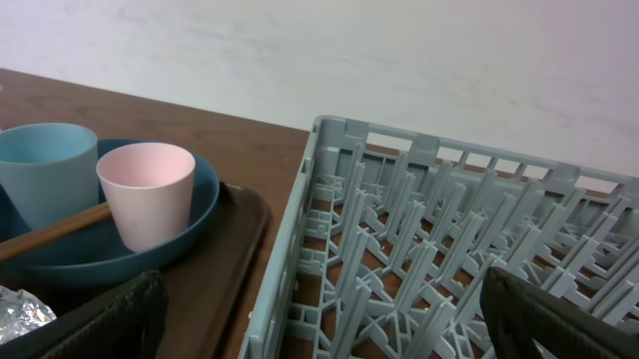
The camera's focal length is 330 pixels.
### distance camera the light-blue cup near 45,171
[centimeters] Return JSON.
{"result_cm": 25}

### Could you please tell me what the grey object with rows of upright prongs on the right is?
A dish rack

### Which is closer to where the photo was taken from, the surface at 93,293 or the surface at 176,70? Return JSON.
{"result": "surface at 93,293"}

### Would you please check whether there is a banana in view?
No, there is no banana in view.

### farther from camera: the pink cup near 147,189 than the spot near 205,194? Return JSON.
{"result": false}

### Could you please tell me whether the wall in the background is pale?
Yes, the wall in the background is pale.

